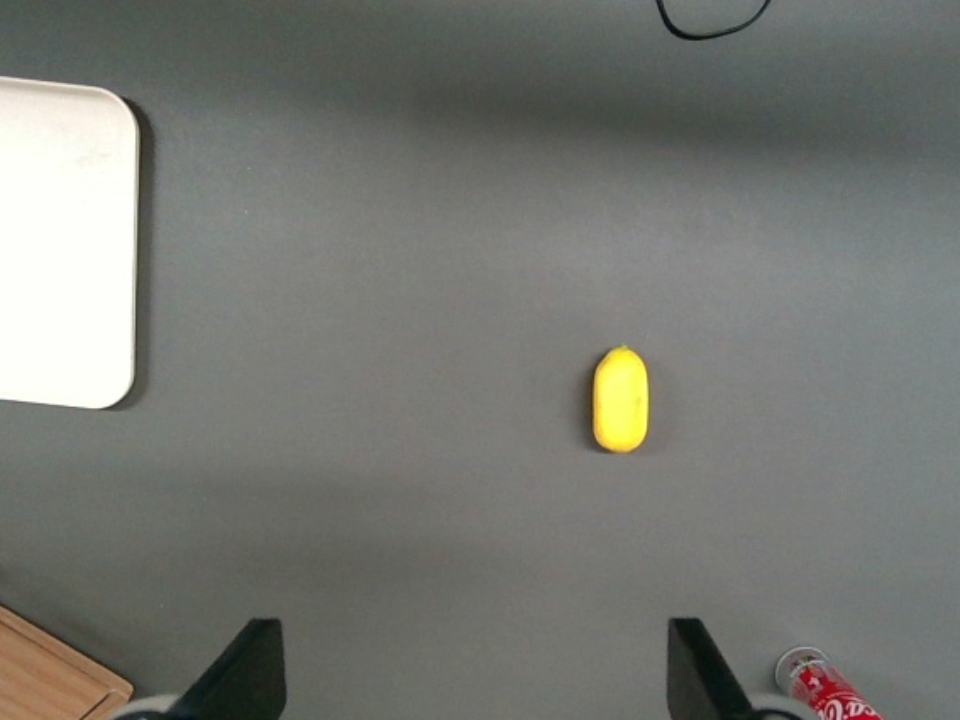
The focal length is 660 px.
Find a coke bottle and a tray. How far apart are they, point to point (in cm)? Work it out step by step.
Coke bottle: at (830, 695), depth ≈ 54.0 cm
Tray: at (44, 238), depth ≈ 55.2 cm
Difference in the image plane ≈ 76.9 cm
Depth difference = 55.2 - 54.0 = 1.2 cm
Distance = √(difference in the image plane² + depth difference²) = √(76.9² + 1.2²) = 76.9 cm
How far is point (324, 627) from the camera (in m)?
0.604
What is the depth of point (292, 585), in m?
0.598
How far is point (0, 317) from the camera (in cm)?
56.1
